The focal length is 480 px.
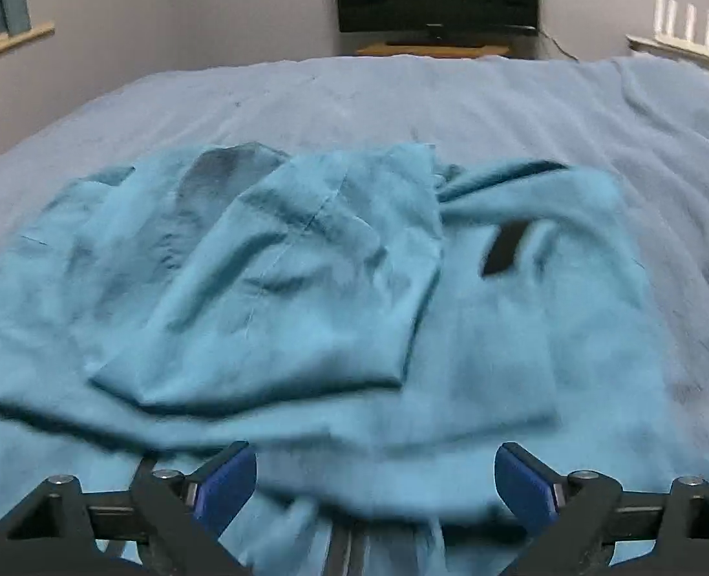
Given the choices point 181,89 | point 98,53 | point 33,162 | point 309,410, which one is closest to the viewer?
point 309,410

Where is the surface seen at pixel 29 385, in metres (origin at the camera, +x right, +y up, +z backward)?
(-0.260, -0.072, -0.309)

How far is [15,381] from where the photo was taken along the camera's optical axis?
0.31 metres

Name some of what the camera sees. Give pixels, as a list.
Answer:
- curtained window sill [5, 40]

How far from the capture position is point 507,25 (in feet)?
4.95

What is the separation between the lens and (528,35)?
59.42 inches

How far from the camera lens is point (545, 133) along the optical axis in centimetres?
59.4

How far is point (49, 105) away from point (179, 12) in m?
0.82

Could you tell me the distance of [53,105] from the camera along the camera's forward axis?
1724 mm

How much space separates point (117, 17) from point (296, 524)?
98.37 inches

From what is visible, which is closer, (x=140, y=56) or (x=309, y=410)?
(x=309, y=410)

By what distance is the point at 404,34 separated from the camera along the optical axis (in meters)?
1.71

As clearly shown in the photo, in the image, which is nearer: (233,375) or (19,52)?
(233,375)

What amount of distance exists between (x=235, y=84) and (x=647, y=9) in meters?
1.54

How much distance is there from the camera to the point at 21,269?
405mm

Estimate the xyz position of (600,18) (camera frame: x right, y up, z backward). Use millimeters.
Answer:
(925, 1058, -1434)

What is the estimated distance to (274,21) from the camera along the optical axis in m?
1.93

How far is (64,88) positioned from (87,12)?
400 mm
